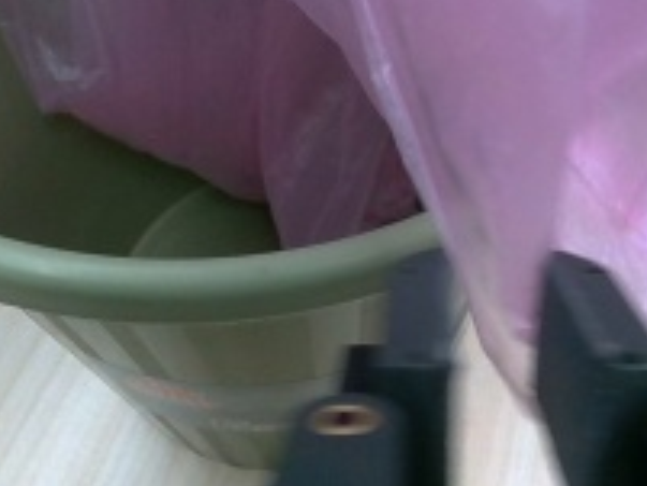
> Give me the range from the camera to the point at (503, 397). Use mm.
The depth is 316 millimetres.
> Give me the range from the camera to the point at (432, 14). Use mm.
The depth is 119 millimetres.
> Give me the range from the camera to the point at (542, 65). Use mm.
The depth is 120 millimetres.
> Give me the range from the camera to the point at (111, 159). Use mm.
The depth is 330 millimetres.
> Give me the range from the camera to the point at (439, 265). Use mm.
The depth is 112 millimetres.
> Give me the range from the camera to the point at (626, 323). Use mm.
The depth is 82 millimetres.
